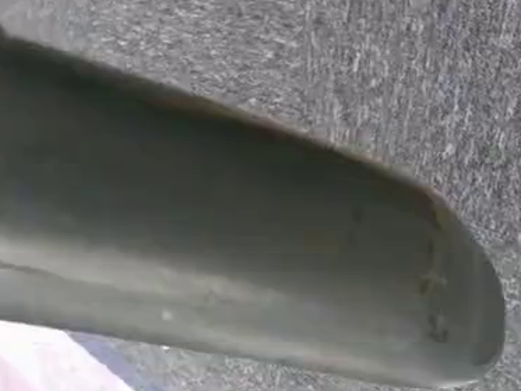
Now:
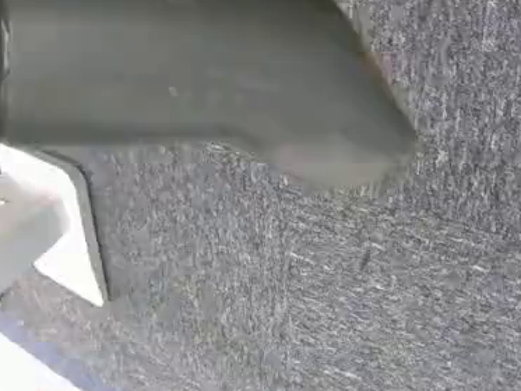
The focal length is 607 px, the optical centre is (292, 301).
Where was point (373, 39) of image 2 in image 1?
[392, 24]
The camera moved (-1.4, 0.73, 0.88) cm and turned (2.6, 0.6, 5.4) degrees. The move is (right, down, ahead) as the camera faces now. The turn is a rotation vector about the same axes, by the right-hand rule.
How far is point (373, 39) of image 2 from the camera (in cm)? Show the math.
Same point in image 1: (392, 24)
Lens distortion: small
Corrected for the turn = (392, 24) rotated by (-2.6, -0.6, -5.4) degrees = (359, 49)
Parallax in x = 359 - 373 = -14 px
Pixels from centre = 359 - 292 = 67 px
Depth = (focal length * move right - pixels from centre * move ahead) / parallax = (607 * (-1.4) - 67 * 0.88) / (-14) = (-849.8 - 58.96) / (-14) = -908.76 / (-14) = 64.9 cm
